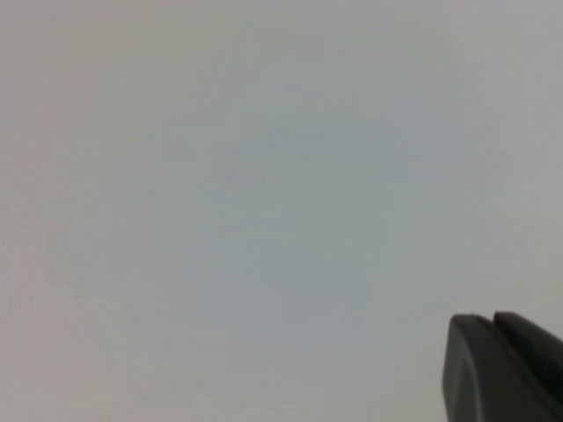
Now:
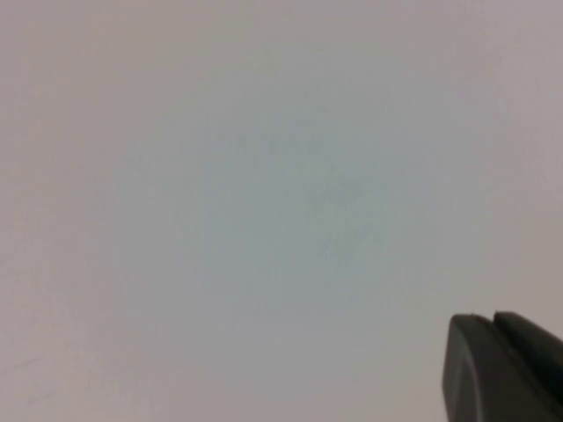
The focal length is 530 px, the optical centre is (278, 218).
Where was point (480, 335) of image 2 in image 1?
on the gripper
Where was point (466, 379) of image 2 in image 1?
on the gripper
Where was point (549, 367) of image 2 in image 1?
on the gripper
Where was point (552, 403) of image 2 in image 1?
on the gripper
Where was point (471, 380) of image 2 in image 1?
on the gripper
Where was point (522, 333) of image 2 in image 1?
on the gripper
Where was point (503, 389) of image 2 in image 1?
on the gripper
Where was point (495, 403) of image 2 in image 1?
on the gripper
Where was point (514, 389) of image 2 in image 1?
on the gripper
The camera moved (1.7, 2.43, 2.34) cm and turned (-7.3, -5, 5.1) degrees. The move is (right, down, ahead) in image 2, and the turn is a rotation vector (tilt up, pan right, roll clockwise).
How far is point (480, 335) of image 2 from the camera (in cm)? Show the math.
Match in image 1: it moves with the camera, so can't triangulate
Depth ≈ 9.8 cm
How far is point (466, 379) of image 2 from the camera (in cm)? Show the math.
Match in image 1: it moves with the camera, so can't triangulate
Depth ≈ 9.5 cm
